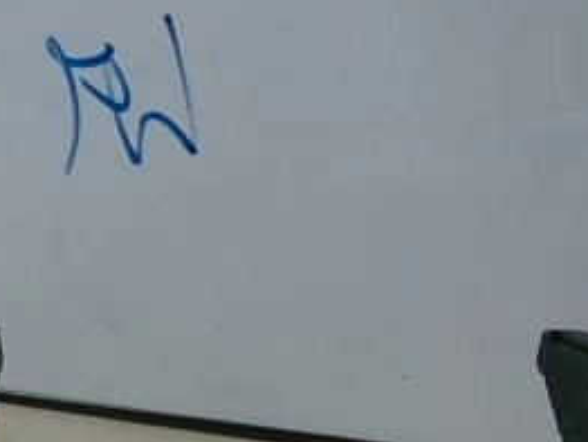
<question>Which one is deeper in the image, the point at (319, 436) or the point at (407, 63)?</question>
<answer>The point at (319, 436)</answer>
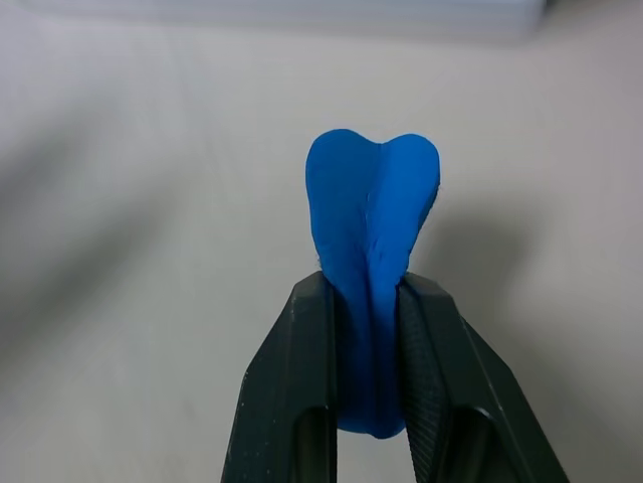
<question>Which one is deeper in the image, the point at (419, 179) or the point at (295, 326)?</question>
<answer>The point at (419, 179)</answer>
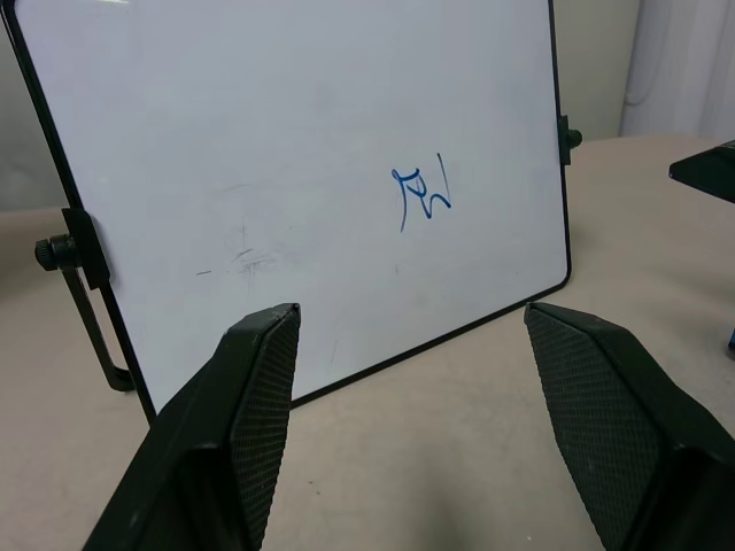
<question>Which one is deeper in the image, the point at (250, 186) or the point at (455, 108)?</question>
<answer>The point at (455, 108)</answer>
